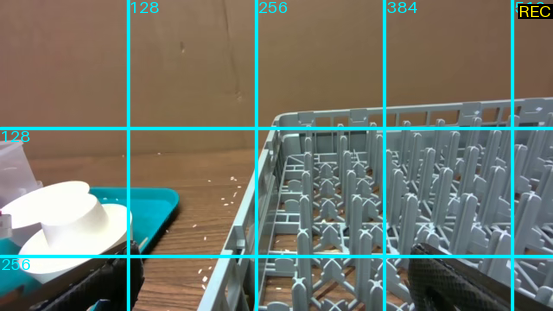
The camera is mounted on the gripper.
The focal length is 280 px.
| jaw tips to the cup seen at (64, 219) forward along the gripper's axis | 17.3cm |
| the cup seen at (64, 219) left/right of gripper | left |
